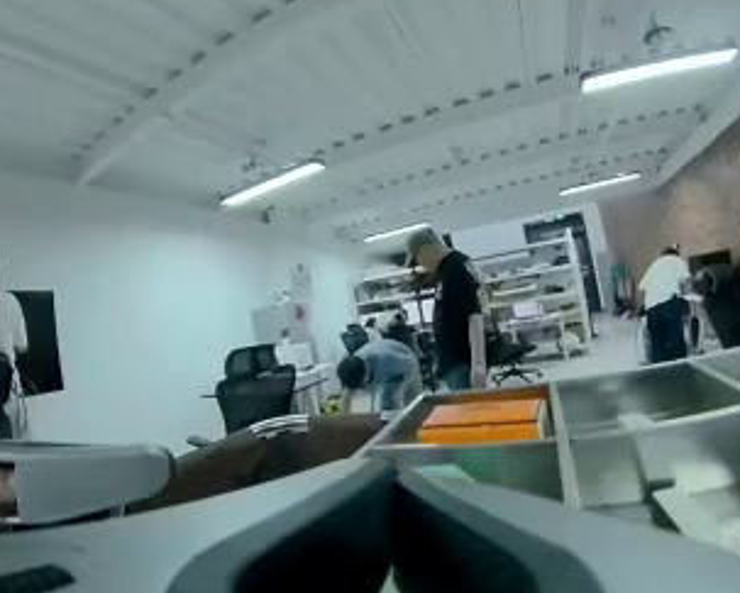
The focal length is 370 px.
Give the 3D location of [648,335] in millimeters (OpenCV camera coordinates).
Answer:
(2713, 414, 3047)

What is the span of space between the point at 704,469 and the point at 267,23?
2.322 meters

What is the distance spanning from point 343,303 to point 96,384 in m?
3.503

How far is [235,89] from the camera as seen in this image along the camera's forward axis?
2.291 m

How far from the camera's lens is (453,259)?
192.4 centimetres

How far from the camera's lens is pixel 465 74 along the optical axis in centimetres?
246.7

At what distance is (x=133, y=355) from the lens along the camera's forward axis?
10.184 feet

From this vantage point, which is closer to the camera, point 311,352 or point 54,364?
point 54,364

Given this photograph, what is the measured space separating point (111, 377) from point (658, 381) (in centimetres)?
371.2

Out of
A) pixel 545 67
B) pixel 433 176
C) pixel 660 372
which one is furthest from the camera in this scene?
pixel 433 176

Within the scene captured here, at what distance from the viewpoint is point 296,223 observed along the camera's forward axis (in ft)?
17.194

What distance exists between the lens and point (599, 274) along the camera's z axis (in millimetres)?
4558

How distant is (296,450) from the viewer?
649mm

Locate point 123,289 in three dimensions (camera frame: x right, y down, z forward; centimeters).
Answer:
(-231.3, -4.7, 309.5)

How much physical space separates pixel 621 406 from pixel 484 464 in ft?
0.912

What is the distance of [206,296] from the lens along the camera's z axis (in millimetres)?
3919

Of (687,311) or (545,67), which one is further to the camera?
(687,311)

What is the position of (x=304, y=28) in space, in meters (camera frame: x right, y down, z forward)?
(-0.350, -1.371, 1.597)

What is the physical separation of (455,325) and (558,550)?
1.861 metres

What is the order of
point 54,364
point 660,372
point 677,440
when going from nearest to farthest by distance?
point 677,440
point 660,372
point 54,364

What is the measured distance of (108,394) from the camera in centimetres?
284.5

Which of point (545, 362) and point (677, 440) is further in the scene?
point (545, 362)

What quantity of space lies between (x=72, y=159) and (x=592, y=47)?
14.328ft
